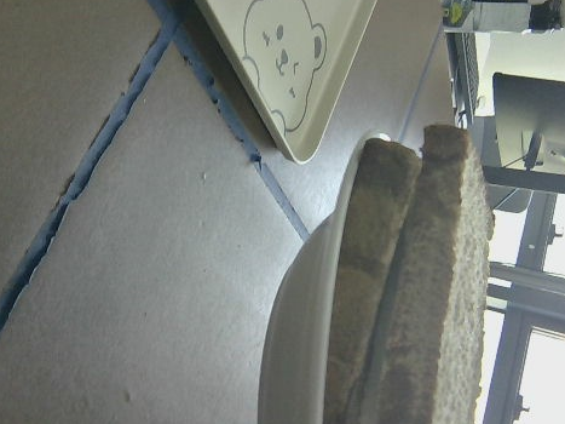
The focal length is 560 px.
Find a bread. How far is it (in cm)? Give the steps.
Pixel: (388, 167)
Edges: (324, 398), (395, 143)
Apparent size = √((395 − 324)² + (398 − 143)²) = 265 px
True size ≈ 8.1 cm
Depth = focal length × true size ÷ apparent size = 560 × 8.1 ÷ 265 = 17.1 cm
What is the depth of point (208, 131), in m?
0.324
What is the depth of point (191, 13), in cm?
29.5
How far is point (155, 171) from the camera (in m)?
0.290
